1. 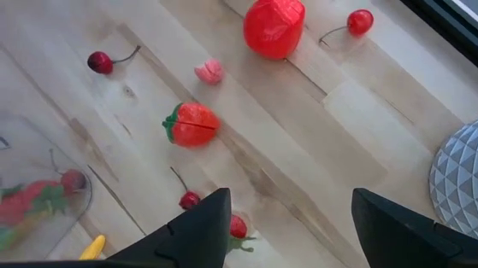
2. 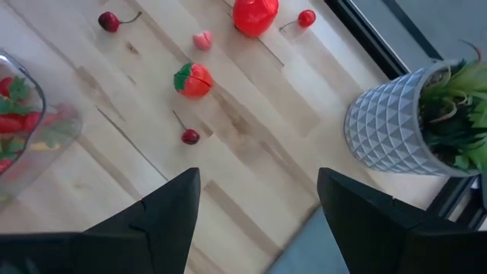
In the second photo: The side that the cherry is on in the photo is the left.
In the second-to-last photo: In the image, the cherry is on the left.
